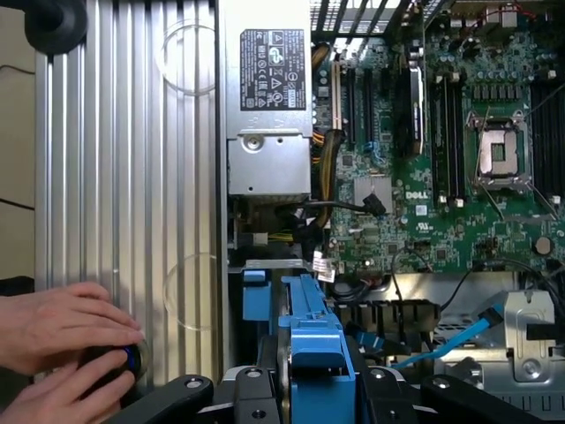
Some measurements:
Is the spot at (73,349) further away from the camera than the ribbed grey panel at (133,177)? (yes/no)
No

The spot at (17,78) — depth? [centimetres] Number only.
130.9

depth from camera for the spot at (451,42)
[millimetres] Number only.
418

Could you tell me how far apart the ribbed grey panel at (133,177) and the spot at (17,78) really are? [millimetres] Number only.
1288

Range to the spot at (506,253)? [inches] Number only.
16.4

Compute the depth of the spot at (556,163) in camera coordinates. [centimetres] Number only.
41.8

